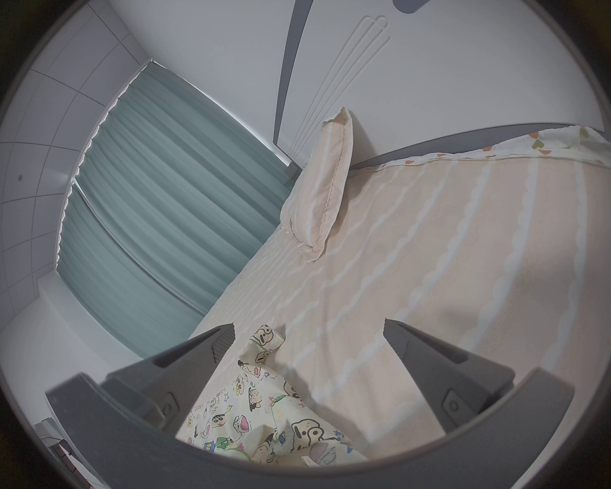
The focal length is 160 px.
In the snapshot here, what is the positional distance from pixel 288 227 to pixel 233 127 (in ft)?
4.300

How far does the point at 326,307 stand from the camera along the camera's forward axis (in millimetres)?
271

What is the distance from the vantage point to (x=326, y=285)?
31.3 cm

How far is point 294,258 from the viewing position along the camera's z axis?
1.724 ft

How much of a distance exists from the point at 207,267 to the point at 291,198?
1.219 metres

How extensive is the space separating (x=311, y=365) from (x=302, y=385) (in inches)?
1.24

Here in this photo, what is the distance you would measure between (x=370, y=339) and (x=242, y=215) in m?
1.526

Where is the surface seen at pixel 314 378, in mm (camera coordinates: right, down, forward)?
(13, 180, 185)

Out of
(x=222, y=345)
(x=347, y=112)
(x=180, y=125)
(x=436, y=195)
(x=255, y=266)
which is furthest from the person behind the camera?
(x=180, y=125)

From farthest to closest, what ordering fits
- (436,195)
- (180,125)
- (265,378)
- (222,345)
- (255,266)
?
(180,125)
(255,266)
(436,195)
(265,378)
(222,345)

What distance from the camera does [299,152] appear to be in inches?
37.03

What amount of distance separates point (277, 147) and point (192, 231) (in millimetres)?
1095

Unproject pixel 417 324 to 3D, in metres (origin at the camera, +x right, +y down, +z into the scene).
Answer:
(0.119, 0.085, 0.144)

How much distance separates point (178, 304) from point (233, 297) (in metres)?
1.218

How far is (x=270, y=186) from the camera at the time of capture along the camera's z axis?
1.513 m

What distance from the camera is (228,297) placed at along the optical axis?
988 mm

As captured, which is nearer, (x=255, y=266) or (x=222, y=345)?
(x=222, y=345)

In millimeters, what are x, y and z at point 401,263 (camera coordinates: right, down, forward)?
(137, 26, 214)

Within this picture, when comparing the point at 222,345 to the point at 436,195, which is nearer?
the point at 222,345

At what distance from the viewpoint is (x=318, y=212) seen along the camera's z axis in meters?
0.453

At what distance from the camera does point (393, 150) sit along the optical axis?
40.8cm

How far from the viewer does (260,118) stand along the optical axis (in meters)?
0.927

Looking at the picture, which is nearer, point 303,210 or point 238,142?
point 303,210
